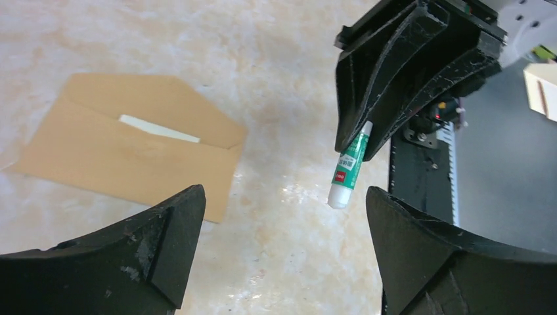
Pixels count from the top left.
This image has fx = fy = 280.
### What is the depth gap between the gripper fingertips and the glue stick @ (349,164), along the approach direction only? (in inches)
The forward offset of the glue stick @ (349,164) from the gripper's fingertips along the gripper's pointing direction is 2.6 in.

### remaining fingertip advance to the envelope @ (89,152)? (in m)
In the gripper's forward direction, the gap from the tips to the envelope @ (89,152) measures 0.127 m.

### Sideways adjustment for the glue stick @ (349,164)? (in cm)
The side-to-side move that centers the gripper on the glue stick @ (349,164) is 5.5 cm to the right.

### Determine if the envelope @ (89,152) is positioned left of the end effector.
yes

